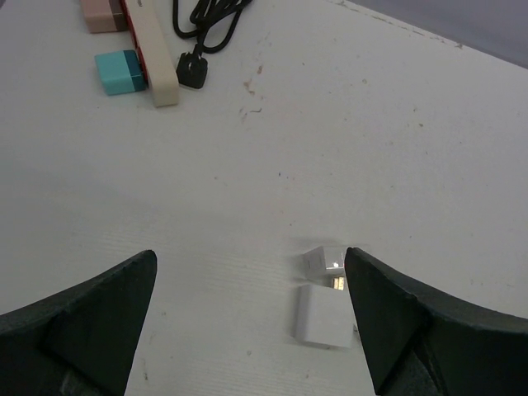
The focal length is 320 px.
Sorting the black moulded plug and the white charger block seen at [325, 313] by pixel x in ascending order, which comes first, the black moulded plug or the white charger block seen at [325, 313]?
the black moulded plug
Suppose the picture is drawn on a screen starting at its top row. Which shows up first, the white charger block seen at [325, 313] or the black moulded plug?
the black moulded plug
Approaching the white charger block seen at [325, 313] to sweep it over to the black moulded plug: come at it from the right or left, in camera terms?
right
